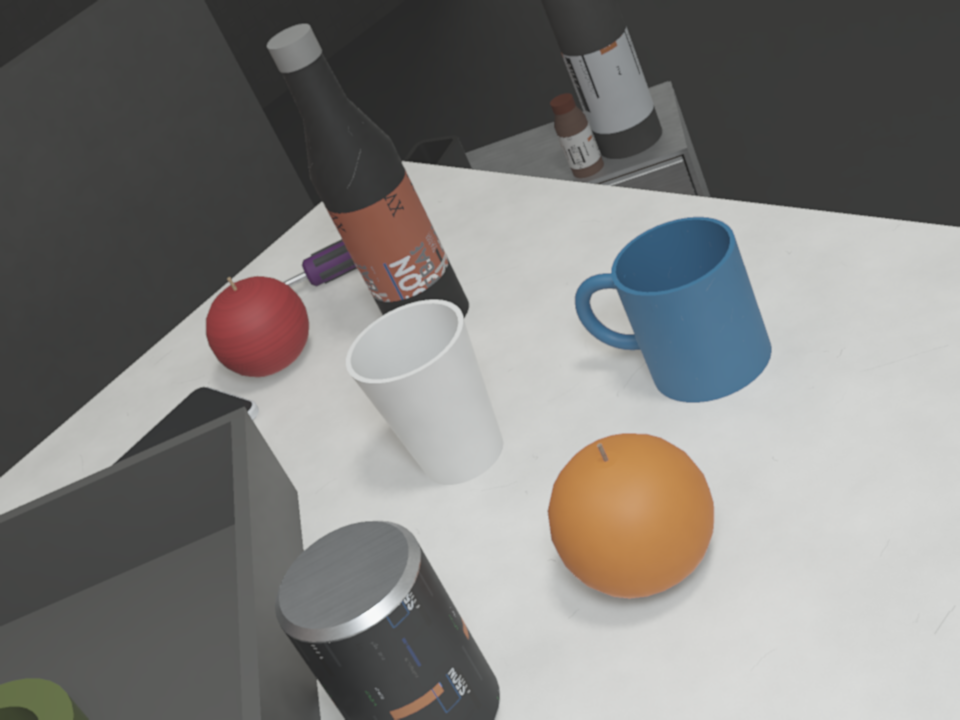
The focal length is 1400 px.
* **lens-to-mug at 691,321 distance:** 78.3 centimeters
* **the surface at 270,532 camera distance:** 79.8 centimeters
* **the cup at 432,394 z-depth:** 79.8 centimeters
